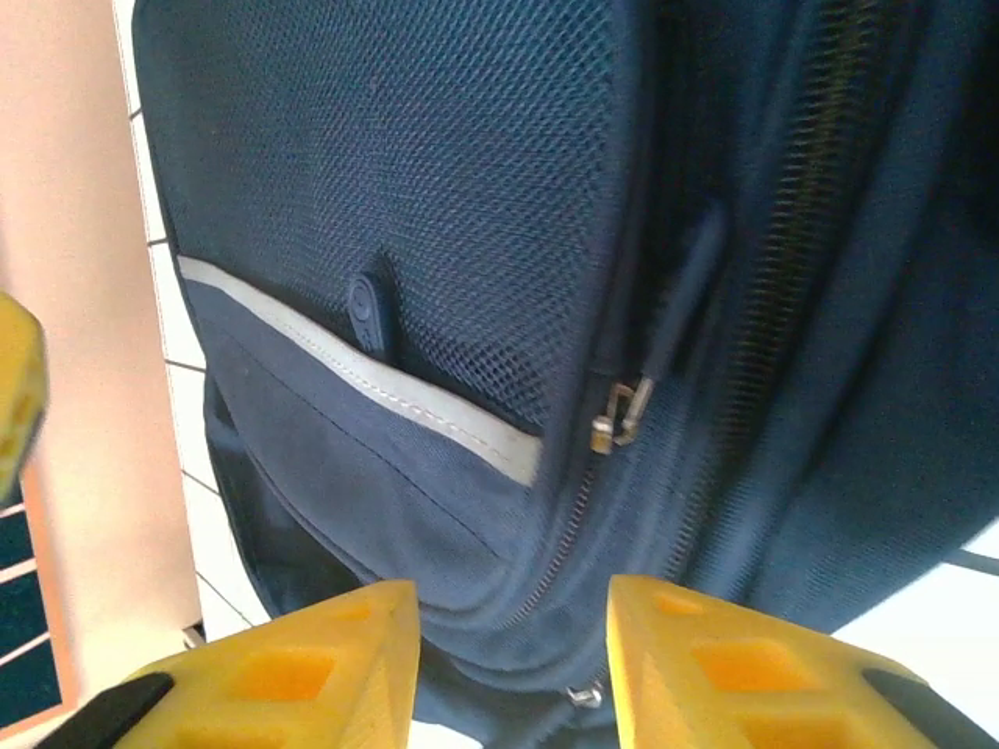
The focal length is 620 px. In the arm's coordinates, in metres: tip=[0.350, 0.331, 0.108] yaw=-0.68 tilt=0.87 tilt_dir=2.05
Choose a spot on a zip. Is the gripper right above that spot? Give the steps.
Zip: pixel (776, 266)
Going straight down, the gripper lands at: (640, 544)
Gap right in the picture ≈ 0.022 m
Gap up in the picture ≈ 0.050 m
Picture right, in the arm's axes = (cos(yaw), sin(yaw)) = (cos(-0.68), sin(-0.68)) = (0.778, -0.629)
Picture up, in the arm's axes = (-sin(yaw), cos(yaw)) = (0.629, 0.778)
Move = gap right × picture right + gap up × picture up = 0.022 × (0.778, -0.629) + 0.050 × (0.629, 0.778) = (0.049, 0.025) m
Target = tip + move = (0.350, 0.331) + (0.049, 0.025) = (0.399, 0.356) m
Distance to move = √(0.049² + 0.025²) = 0.055 m
Lined up (within 0.02 m)? 0.055 ≥ 0.02, so no
